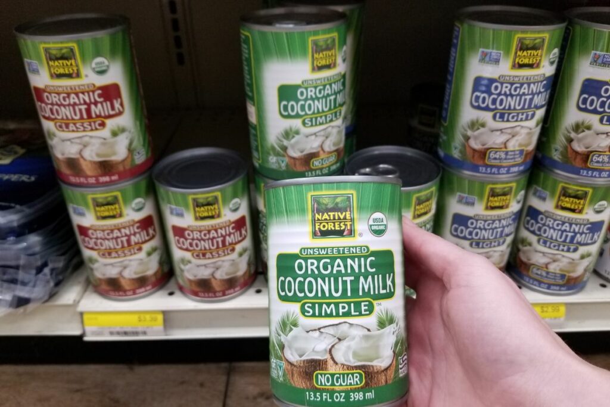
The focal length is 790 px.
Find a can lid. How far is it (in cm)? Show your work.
Pixel: (332, 180)
Edge pixels: (264, 186), (398, 179)
Apparent size = √((398 - 264)² + (186 - 179)²) = 134 px
Real size ≈ 7.5 cm
Depth = focal length · real size / apparent size = 790 · 7.5 / 134 = 44.2 cm
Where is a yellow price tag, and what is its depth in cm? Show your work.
Pixel: (123, 319)
Edge pixels: (82, 320), (162, 319)
Apparent size = √((162 - 82)² + (320 - 319)²) = 80 px
Real size ≈ 6.0 cm
Depth = focal length · real size / apparent size = 790 · 6.0 / 80 = 59.2 cm
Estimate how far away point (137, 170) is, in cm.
55.9
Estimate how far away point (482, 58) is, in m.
0.52
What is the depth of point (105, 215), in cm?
56.1
